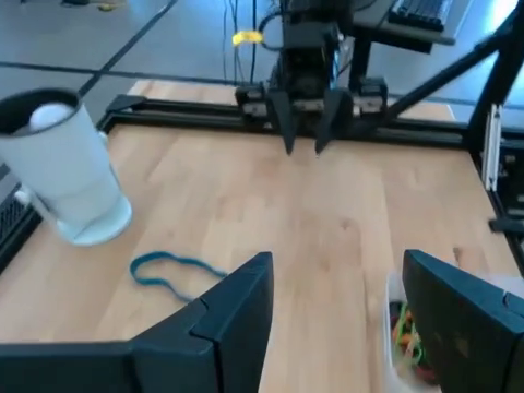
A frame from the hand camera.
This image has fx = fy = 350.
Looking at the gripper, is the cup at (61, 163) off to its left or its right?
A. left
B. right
A
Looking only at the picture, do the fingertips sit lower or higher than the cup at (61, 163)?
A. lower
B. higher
A
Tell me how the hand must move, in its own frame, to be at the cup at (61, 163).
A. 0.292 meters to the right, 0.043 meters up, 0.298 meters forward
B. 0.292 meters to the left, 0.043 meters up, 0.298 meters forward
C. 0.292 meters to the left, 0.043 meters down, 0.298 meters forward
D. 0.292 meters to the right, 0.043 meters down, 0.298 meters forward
C
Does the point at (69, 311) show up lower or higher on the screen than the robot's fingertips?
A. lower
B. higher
A
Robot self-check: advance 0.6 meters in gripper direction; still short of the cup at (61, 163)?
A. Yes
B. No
B
